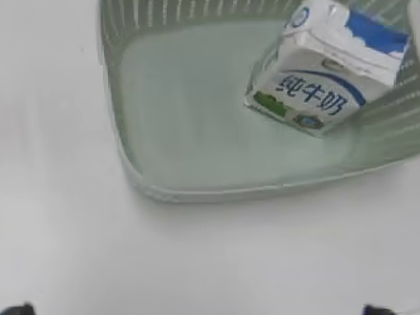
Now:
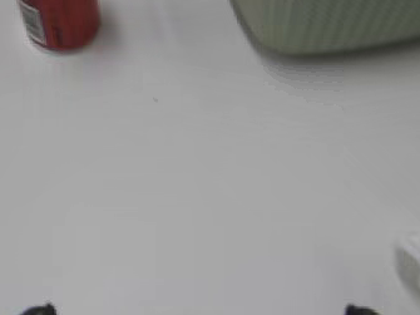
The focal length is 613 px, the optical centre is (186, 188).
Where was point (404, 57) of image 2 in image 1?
[283, 201]
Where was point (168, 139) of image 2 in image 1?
[27, 292]
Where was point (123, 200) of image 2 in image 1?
out of view
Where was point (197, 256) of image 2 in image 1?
out of view
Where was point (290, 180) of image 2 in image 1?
out of view
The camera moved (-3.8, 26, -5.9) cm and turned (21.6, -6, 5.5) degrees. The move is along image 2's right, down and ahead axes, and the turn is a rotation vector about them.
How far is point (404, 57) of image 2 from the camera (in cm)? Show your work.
In image 1: (283, 201)
Lens distortion: small
With the camera's turn undone = (283, 201) rotated by (-21.6, 6, -5.5) degrees = (375, 435)
Disparity in y = 435 - 57 = 378 px
Pixels from centre = 435 - 188 = 247 px
Depth = (focal length * move down - pixels from centre * move ahead) / disparity = (613 * 26 - 247 * (-5.9)) / 378 = (15938 - (-1457.3)) / 378 = 17395.3 / 378 = 46.0 cm
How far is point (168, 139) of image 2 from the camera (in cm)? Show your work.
In image 1: (27, 292)
Lens distortion: small
With the camera's turn undone = (27, 292) rotated by (-21.6, 6, -5.5) degrees = (100, 568)
Disparity in y = 568 - 139 = 429 px
Pixels from centre = 568 - 188 = 380 px
Depth = (focal length * move down - pixels from centre * move ahead) / disparity = (613 * 26 - 380 * (-5.9)) / 429 = (15938 - (-2242)) / 429 = 18180 / 429 = 42.4 cm
